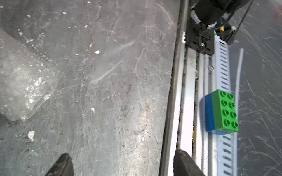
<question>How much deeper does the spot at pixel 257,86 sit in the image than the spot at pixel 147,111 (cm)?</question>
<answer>13.9 centimeters</answer>
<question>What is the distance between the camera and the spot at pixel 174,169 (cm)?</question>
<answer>9.8 centimeters</answer>
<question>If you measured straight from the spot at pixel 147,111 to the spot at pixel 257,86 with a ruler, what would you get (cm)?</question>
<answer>29.7 centimeters</answer>
